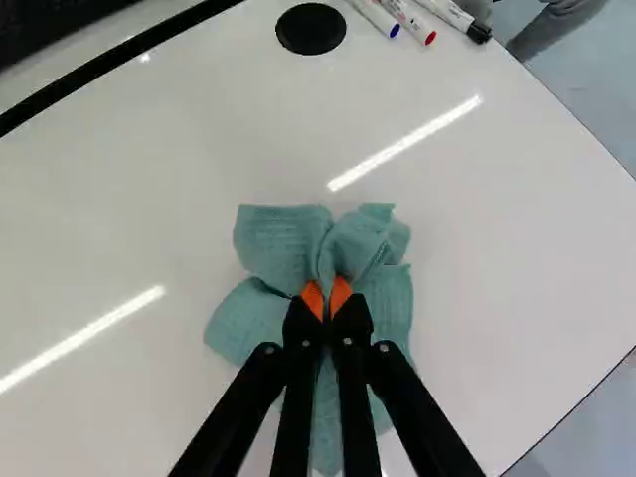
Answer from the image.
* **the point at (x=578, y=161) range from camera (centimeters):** 25.7
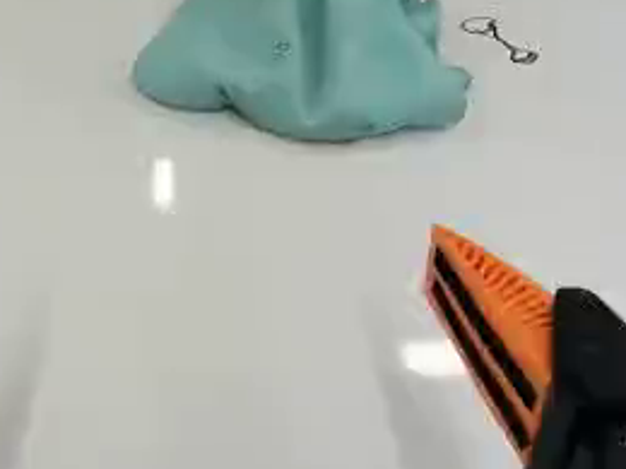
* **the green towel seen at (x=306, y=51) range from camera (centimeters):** 36.9
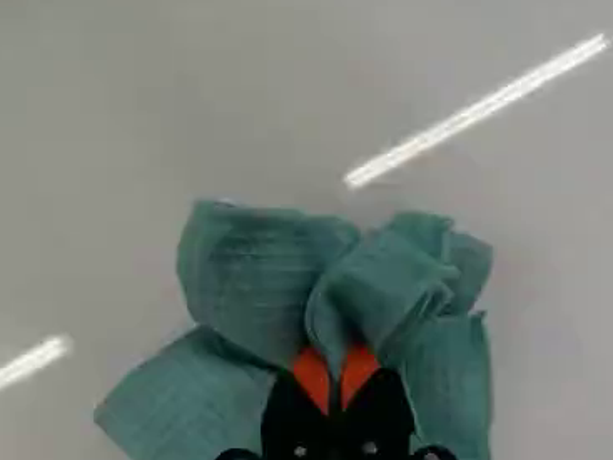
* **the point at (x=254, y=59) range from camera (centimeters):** 28.7
